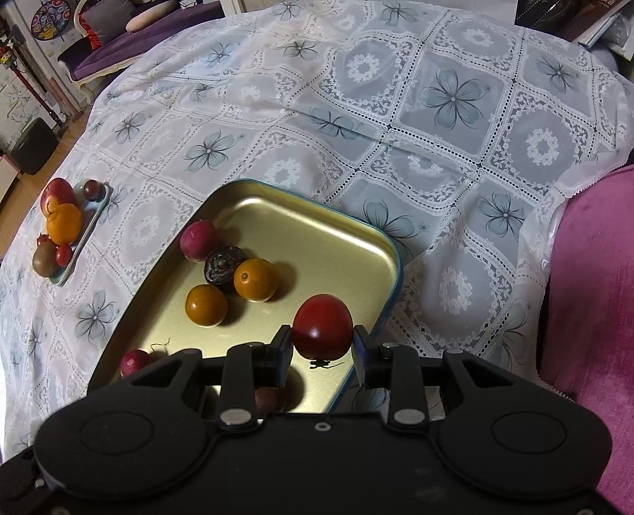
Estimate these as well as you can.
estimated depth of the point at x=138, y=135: 0.42 meters
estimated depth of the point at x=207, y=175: 0.33 meters
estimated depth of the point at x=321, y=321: 0.13 meters
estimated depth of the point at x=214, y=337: 0.25 meters
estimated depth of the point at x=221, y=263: 0.25 meters
